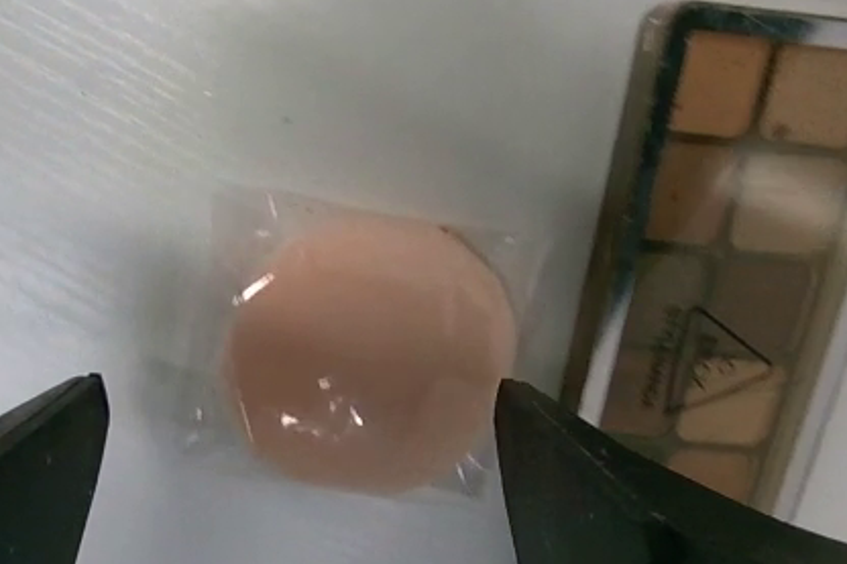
Input: Is the brown palette further left than the gripper is? Return a boolean.
Output: false
Input: In the direction the gripper is pointing, how far off is the brown palette, in inches?
Output: approx. 1.4 in
